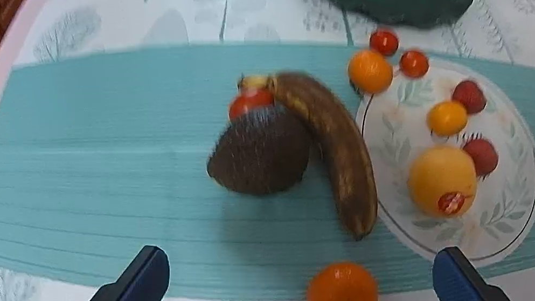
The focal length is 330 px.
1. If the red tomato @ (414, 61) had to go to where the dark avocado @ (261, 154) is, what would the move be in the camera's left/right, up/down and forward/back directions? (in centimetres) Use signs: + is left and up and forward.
[13.1, -8.8, -8.0]
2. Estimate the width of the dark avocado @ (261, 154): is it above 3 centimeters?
yes
